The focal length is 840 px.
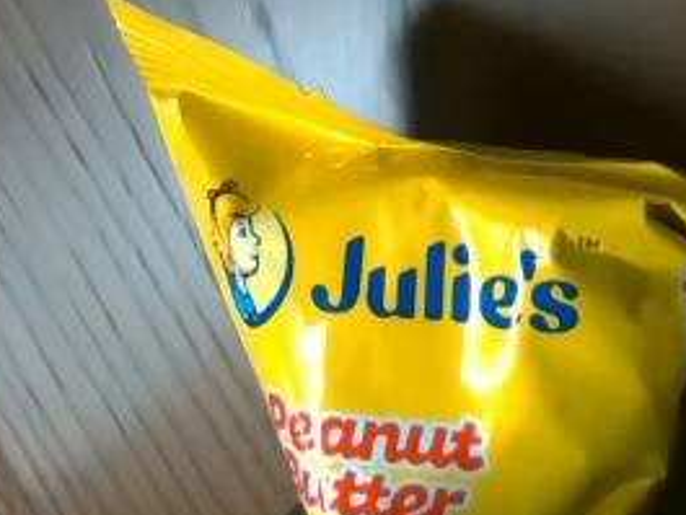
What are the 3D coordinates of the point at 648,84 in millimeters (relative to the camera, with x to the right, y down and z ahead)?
(35, -20, 93)

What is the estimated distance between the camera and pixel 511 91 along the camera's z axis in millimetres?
101

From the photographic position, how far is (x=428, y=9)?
0.102 m

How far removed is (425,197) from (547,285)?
13 mm

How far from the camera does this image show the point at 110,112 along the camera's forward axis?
131 millimetres

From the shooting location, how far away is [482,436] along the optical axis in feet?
0.228

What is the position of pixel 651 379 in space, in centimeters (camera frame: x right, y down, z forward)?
(2.6, 1.0, 6.8)

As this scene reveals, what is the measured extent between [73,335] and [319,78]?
6.7 cm

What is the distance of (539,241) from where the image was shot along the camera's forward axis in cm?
6.6

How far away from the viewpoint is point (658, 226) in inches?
2.65

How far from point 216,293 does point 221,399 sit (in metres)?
0.018

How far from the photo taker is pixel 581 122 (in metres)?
0.098

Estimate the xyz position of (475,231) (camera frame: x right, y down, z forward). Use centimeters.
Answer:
(1.1, -0.2, 6.8)

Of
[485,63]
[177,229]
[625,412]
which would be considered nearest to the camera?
[625,412]

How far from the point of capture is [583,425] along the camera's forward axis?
6.8cm

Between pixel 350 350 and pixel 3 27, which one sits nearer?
pixel 350 350

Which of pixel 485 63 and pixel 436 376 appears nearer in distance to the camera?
pixel 436 376

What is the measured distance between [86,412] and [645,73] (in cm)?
11.1

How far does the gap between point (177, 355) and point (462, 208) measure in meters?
0.082

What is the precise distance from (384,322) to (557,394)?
0.016 metres

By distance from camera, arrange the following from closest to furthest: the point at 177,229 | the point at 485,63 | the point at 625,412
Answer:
the point at 625,412 → the point at 485,63 → the point at 177,229

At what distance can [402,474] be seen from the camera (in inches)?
2.83
